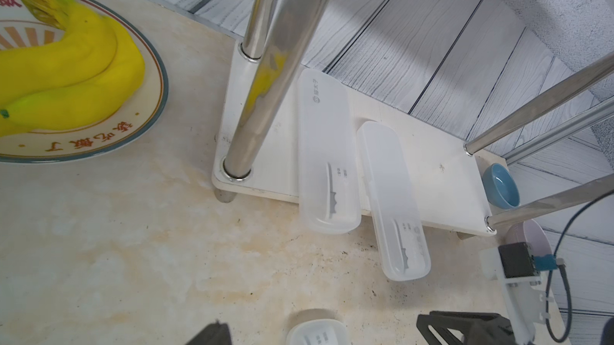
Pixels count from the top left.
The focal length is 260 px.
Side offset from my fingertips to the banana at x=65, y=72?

left by 22.7cm

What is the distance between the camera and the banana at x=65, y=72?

around 21.1cm

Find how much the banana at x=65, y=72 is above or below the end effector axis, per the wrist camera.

up by 7.0cm

